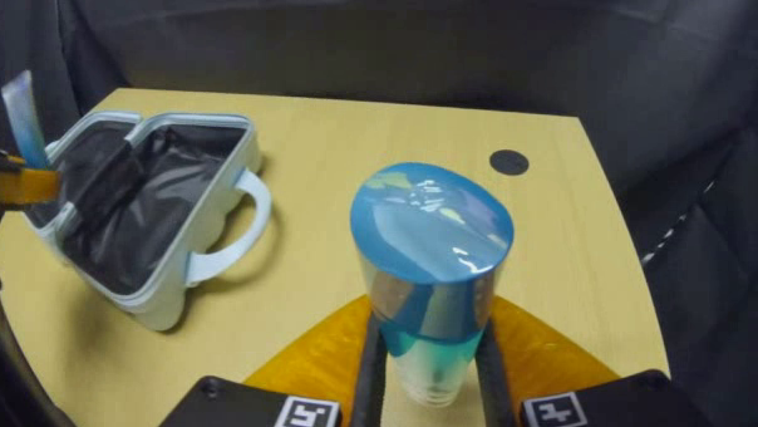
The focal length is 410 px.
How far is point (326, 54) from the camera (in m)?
0.68
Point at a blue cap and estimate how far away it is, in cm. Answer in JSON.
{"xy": [429, 222], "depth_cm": 8.7}
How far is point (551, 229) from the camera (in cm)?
49.0
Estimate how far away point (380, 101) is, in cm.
73.5
